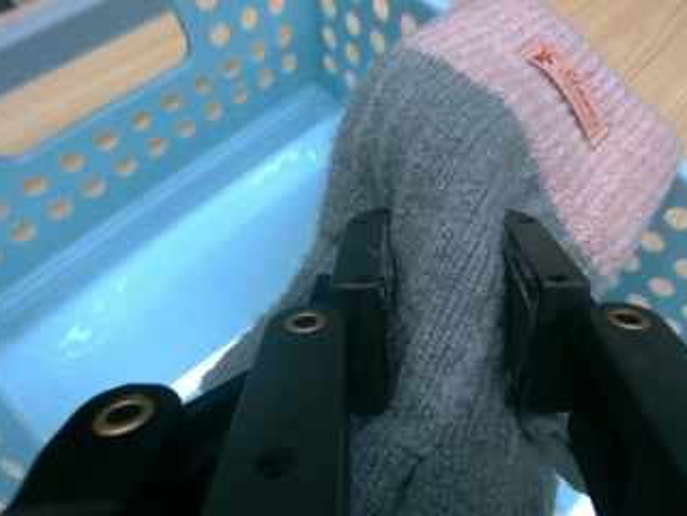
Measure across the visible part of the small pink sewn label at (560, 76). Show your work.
Actual span ≈ 3.1 cm
Opposite edges: (533, 39), (605, 136)
Span in pixels = √((605 - 533)² + (136 - 39)²) = 121 px
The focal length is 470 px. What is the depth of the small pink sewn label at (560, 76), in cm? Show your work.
Distance = focal length · actual span / span in pixels = 470 · 3.1 / 121 = 12.0 cm
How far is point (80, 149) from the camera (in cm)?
17.3
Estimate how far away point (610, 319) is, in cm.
7.4
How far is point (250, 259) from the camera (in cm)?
20.4
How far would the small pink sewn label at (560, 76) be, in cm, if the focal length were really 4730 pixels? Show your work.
Distance = focal length · actual span / span in pixels = 4730 · 3.1 / 121 = 121.2 cm
